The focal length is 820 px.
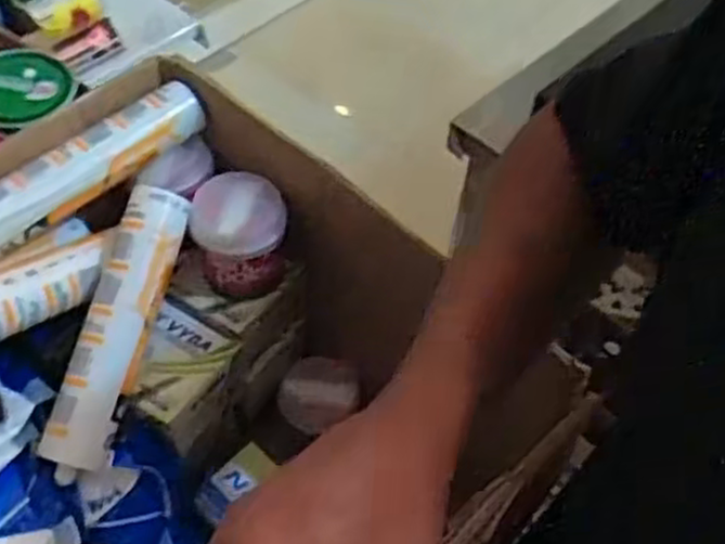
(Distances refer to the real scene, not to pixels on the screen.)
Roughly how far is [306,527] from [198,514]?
0.44 metres

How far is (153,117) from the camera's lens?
2.124 ft

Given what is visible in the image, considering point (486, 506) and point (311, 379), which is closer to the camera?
point (486, 506)

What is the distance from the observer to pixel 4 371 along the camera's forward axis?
0.62 meters

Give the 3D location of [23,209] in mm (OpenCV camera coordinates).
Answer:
(-241, -44, 583)

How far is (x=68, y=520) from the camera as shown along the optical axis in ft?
1.88

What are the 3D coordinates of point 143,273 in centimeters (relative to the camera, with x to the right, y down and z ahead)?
(-15.9, 0.1, 59.3)

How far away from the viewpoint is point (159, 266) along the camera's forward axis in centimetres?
62.3

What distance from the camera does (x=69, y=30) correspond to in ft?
4.90

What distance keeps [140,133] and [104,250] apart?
0.10 meters

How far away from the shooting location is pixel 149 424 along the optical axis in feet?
2.03

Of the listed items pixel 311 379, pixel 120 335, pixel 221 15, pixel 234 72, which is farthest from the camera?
pixel 234 72

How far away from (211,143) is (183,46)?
103.6 cm

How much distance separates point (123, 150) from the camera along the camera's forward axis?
24.82 inches

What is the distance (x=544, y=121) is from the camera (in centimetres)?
44.8

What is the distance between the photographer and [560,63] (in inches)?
44.49

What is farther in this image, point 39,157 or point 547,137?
point 39,157

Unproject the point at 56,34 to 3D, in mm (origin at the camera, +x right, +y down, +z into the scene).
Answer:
(-557, -434, 1493)

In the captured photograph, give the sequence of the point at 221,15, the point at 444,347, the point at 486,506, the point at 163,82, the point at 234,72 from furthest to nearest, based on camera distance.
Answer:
the point at 234,72, the point at 221,15, the point at 163,82, the point at 486,506, the point at 444,347

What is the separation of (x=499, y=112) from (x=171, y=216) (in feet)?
1.98

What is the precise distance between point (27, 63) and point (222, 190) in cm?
29.6

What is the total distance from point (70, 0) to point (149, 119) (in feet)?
3.13

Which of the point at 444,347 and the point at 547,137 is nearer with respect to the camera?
the point at 444,347
